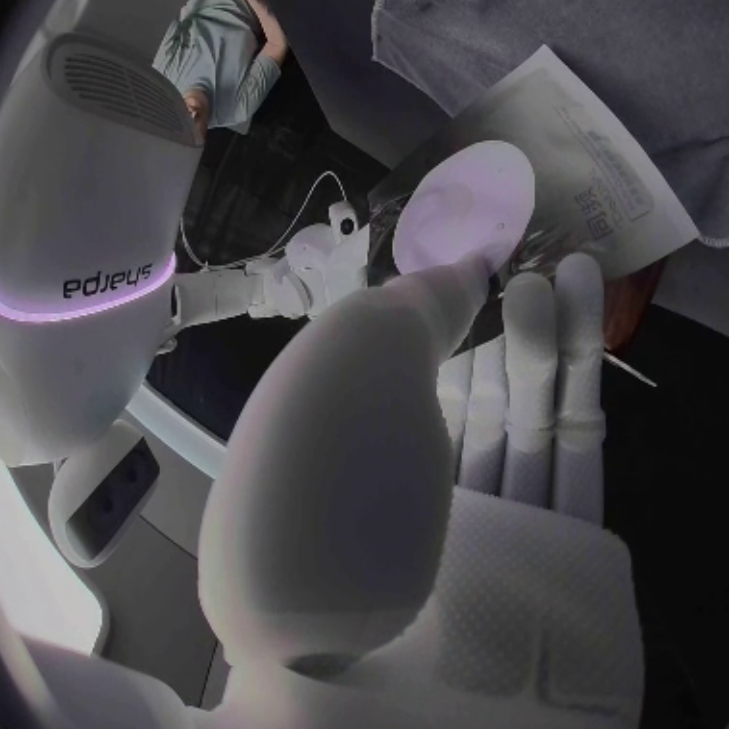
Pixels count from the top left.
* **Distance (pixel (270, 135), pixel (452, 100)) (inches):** 47.8
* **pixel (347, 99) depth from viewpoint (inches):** 14.1
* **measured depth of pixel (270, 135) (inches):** 41.4
